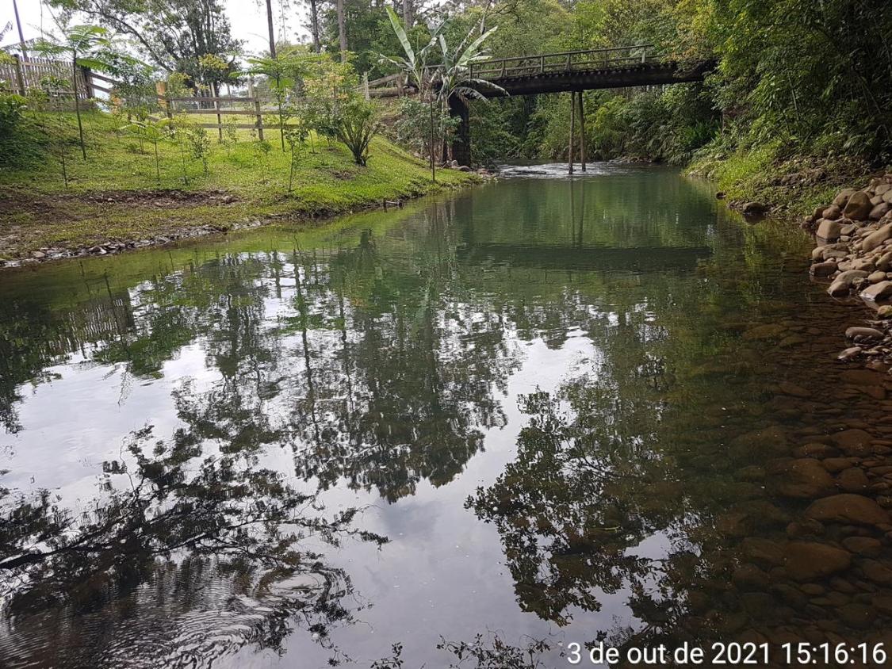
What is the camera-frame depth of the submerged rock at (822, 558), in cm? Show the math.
Edges: (784, 561), (851, 561)
Actual size parallel to the image plane ~ 28.3 cm
Apparent size = 851 - 784 = 67 px
Focal length ~ 600 px
Distance from the camera = focal length * actual size / apparent size = 600 * 28.3 / 67 = 253.4 cm
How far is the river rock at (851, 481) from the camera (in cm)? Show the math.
Edges: (836, 482), (870, 482)
Actual size parallel to the image plane ~ 17.6 cm
Apparent size = 870 - 836 = 34 px
Distance from the camera = focal length * actual size / apparent size = 600 * 17.6 / 34 = 310.6 cm
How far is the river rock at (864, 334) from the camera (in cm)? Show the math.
Edges: (844, 333), (883, 333)
Actual size parallel to the image plane ~ 32.2 cm
Apparent size = 883 - 844 = 39 px
Distance from the camera = focal length * actual size / apparent size = 600 * 32.2 / 39 = 495.4 cm
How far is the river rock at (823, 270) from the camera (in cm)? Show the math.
Edges: (809, 269), (837, 269)
Actual size parallel to the image plane ~ 33.1 cm
Apparent size = 837 - 809 = 28 px
Distance from the camera = focal length * actual size / apparent size = 600 * 33.1 / 28 = 709.3 cm
